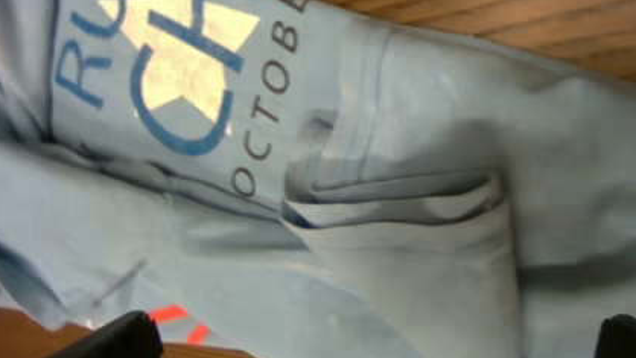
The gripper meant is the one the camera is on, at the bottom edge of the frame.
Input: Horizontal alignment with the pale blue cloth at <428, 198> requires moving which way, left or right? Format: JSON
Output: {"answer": "right"}
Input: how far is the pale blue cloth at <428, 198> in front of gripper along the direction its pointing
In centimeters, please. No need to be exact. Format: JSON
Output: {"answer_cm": 10}
